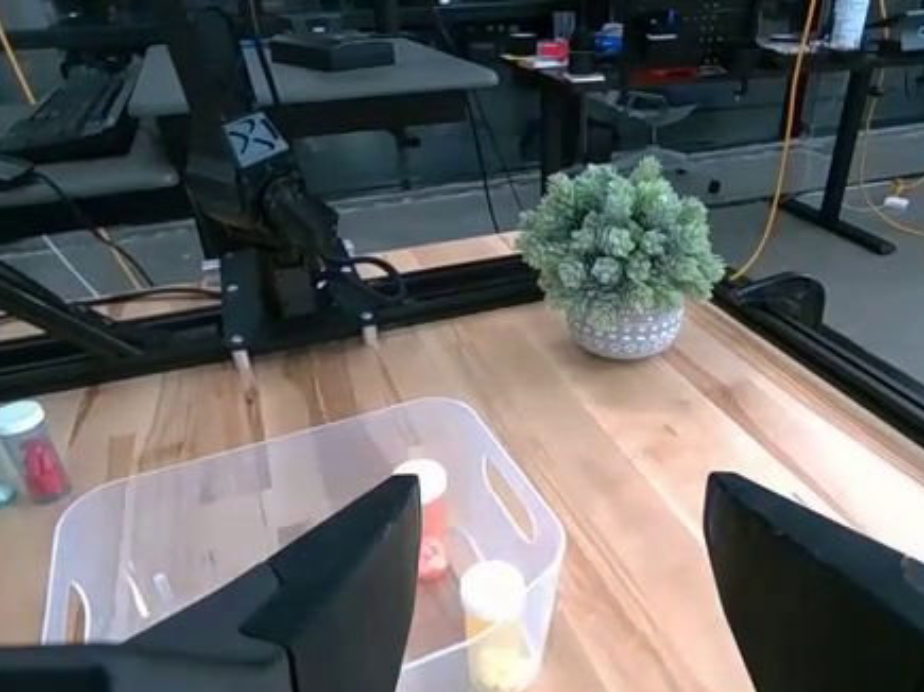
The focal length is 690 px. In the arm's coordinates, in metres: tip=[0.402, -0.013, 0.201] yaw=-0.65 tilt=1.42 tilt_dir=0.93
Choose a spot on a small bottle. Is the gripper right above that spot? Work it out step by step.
Small bottle: pixel (18, 421)
Going straight down, the gripper lands: below the image
Offset right in the image ≈ -0.297 m
Offset up in the image ≈ 0.245 m
Image right, in the arm's axes = (cos(yaw), sin(yaw)) = (cos(-0.65), sin(-0.65)) = (0.796, -0.605)
Image up, in the arm's axes = (-sin(yaw), cos(yaw)) = (0.605, 0.796)
Move = offset right · image right + offset up · image up = -0.297 · (0.796, -0.605) + 0.245 · (0.605, 0.796) = (-0.088, 0.375) m
Goal = tip + move = (0.402, -0.013) + (-0.088, 0.375) = (0.314, 0.362) m
Distance to move = √((-0.088)² + 0.375²) = 0.385 m
Lined up (within 0.02 m)? 0.385 ≥ 0.02, so no
